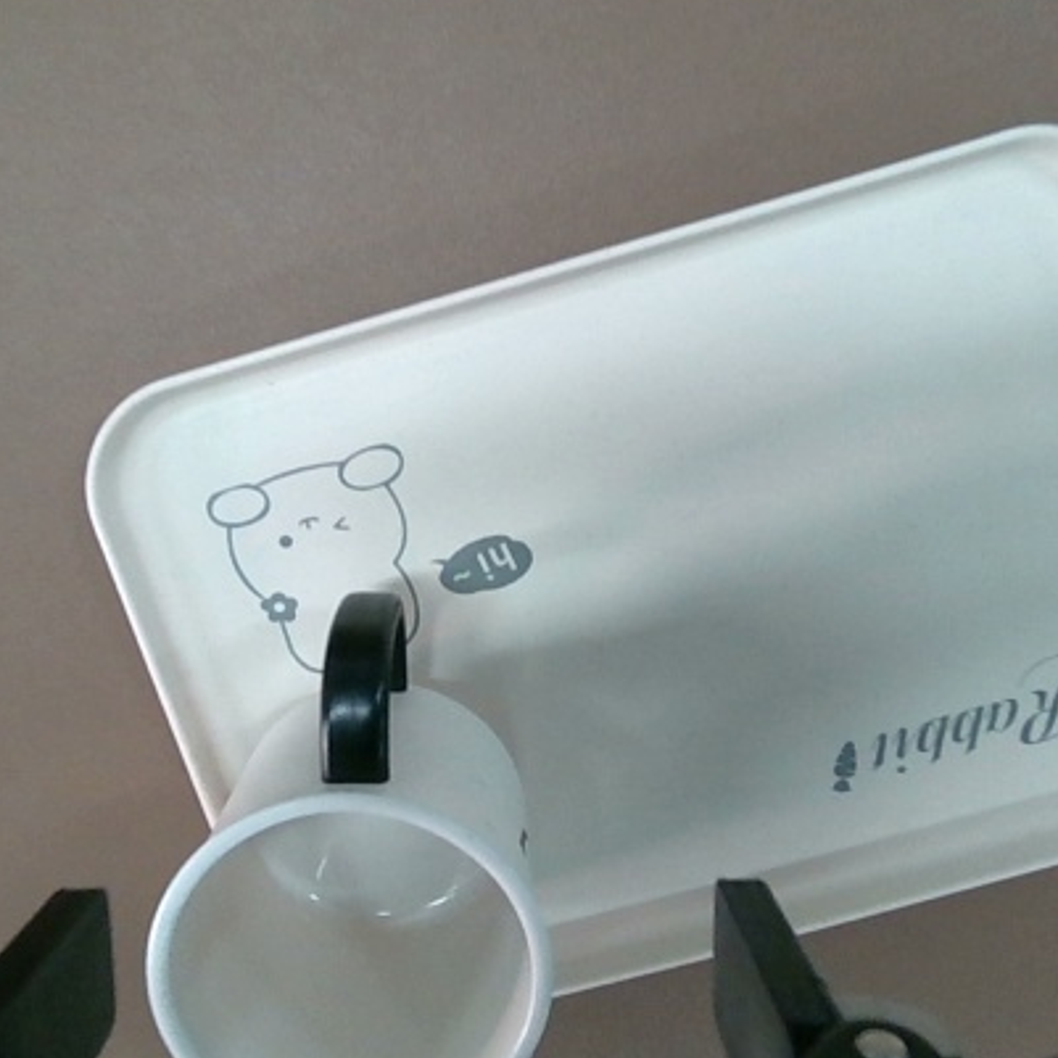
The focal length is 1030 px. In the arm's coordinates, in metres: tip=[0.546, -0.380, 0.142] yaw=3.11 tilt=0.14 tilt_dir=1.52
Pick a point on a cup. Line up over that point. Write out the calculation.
Cup: at (352, 982)
Going straight down, the gripper lands at: (450, 615)
Offset right in the picture ≈ -0.030 m
Offset up in the picture ≈ -0.102 m
Picture right, in the arm's axes = (cos(yaw), sin(yaw)) = (cos(3.11), sin(3.11)) = (-1.000, 0.032)
Picture up, in the arm's axes = (-sin(yaw), cos(yaw)) = (-0.032, -1.000)
Move = offset right × picture right + offset up × picture up = -0.030 × (-1.000, 0.032) + (-0.102) × (-0.032, -1.000) = (0.033, 0.101) m
New position = tip + move = (0.546, -0.380) + (0.033, 0.101) = (0.579, -0.279) m
Length of the move = √(0.033² + 0.101²) = 0.106 m
Already lined up (within 0.02 m)? 0.106 ≥ 0.02, so no
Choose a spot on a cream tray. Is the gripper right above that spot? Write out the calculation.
Cream tray: at (763, 402)
Going straight down, the gripper lands at: (450, 615)
Offset right in the picture ≈ 0.092 m
Offset up in the picture ≈ 0.063 m
Picture right, in the arm's axes = (cos(yaw), sin(yaw)) = (cos(3.11), sin(3.11)) = (-1.000, 0.032)
Picture up, in the arm's axes = (-sin(yaw), cos(yaw)) = (-0.032, -1.000)
Move = offset right × picture right + offset up × picture up = 0.092 × (-1.000, 0.032) + 0.063 × (-0.032, -1.000) = (-0.094, -0.060) m
New position = tip + move = (0.546, -0.380) + (-0.094, -0.060) = (0.452, -0.440) m
Length of the move = √((-0.094)² + (-0.060)²) = 0.112 m
Lined up (within 0.02 m)? 0.112 ≥ 0.02, so no
